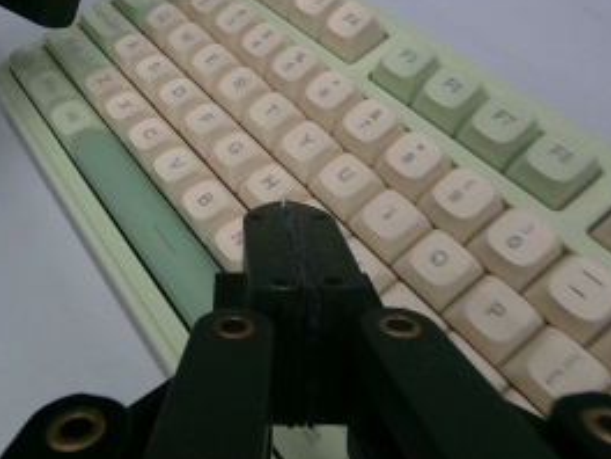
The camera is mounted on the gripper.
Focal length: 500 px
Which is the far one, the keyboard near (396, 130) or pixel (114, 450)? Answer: The keyboard near (396, 130), I'd say.
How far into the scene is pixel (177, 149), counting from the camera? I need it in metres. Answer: 0.171 m.
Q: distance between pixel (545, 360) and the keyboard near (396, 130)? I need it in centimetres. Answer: Somewhere around 7.7 cm.
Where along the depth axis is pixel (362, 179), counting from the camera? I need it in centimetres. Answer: The depth is 15.8 cm.
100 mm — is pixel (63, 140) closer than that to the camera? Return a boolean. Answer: false
